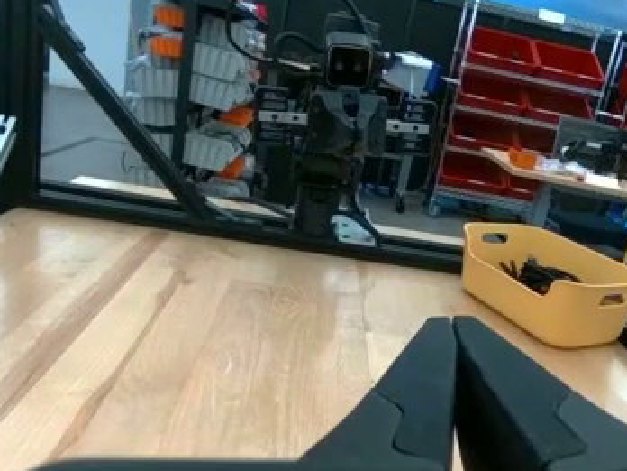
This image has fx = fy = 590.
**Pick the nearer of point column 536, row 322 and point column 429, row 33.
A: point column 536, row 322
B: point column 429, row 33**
A

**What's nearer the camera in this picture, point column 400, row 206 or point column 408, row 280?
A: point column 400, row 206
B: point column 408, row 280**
B

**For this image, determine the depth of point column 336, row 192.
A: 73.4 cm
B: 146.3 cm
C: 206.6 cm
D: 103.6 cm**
A

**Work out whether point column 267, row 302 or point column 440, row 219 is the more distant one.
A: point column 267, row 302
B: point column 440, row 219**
B

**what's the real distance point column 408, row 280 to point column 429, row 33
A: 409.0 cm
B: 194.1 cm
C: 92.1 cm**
A

